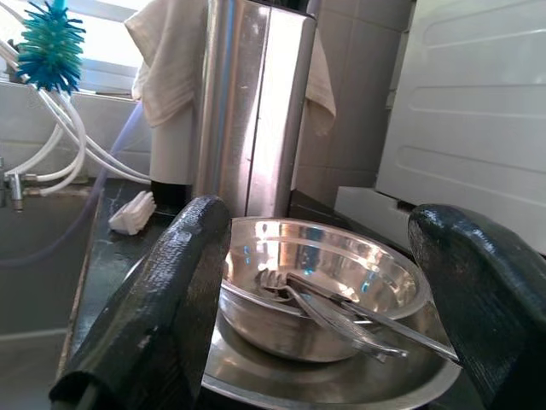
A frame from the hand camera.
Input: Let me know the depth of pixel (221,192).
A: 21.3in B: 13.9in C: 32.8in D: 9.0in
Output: B
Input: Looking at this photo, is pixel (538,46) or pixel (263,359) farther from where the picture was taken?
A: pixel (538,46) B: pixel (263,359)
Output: A
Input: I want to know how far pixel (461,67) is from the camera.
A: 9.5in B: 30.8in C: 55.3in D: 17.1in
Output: D
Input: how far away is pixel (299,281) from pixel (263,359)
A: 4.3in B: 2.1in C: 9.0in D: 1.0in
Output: B
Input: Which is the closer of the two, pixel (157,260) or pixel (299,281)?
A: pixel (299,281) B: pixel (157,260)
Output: B
